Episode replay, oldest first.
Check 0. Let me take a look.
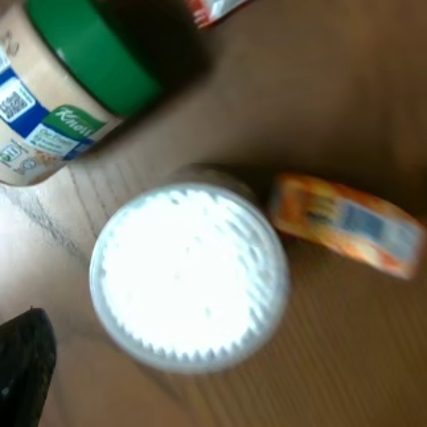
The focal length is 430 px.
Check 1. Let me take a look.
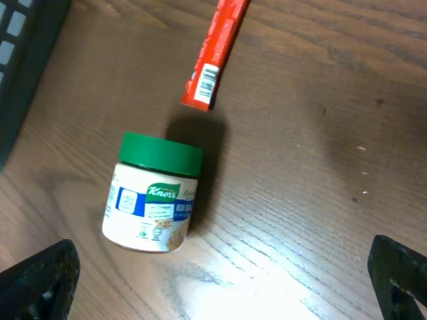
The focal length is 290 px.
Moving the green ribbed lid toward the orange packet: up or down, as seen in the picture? Up
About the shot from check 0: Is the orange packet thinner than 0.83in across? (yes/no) No
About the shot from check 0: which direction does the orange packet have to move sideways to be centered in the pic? Left
